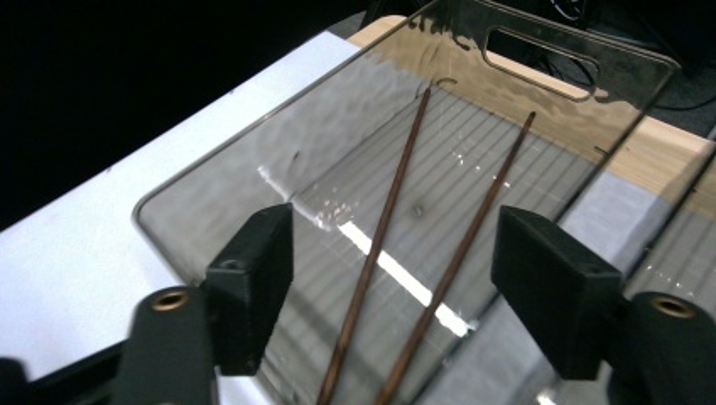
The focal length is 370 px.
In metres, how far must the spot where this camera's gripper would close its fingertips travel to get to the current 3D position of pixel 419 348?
0.114

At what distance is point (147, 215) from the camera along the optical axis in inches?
7.13

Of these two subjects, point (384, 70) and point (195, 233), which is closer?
point (195, 233)

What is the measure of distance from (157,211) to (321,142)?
11.4 cm

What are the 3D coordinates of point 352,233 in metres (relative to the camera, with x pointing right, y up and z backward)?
(-0.004, -0.021, -0.244)

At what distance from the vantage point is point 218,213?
223 millimetres

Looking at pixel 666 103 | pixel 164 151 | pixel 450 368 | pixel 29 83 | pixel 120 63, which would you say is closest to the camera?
pixel 450 368

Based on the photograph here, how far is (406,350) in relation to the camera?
0.198 m

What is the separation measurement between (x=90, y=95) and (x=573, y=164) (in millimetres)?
534

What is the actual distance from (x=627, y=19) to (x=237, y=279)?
1.783 metres

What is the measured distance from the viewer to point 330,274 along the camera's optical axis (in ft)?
0.751

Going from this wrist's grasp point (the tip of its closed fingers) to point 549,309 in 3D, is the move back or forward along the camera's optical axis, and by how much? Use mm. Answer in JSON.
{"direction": "back", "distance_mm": 36}

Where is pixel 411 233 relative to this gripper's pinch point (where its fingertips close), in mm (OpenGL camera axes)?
(26, -14, -126)

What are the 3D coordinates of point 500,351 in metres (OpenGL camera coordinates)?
(0.075, -0.079, -0.193)

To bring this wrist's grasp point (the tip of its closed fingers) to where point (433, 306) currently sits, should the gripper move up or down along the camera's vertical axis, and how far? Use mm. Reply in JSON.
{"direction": "down", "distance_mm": 53}

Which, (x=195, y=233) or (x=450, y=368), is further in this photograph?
(x=195, y=233)

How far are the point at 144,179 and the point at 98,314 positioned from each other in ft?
0.358

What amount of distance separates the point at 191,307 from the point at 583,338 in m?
0.072

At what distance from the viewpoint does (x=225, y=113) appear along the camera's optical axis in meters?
0.330

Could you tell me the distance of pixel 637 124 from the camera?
0.578ft

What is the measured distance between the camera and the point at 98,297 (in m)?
0.238

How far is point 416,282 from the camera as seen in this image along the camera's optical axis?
21.9 cm

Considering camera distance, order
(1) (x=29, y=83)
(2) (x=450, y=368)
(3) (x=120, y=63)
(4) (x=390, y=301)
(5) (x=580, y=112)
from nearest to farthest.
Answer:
(2) (x=450, y=368), (4) (x=390, y=301), (5) (x=580, y=112), (1) (x=29, y=83), (3) (x=120, y=63)

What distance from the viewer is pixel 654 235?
221 millimetres

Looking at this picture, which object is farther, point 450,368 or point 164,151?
point 164,151

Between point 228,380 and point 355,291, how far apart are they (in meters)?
0.085

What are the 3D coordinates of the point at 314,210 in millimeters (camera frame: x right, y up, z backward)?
(-30, -5, -258)
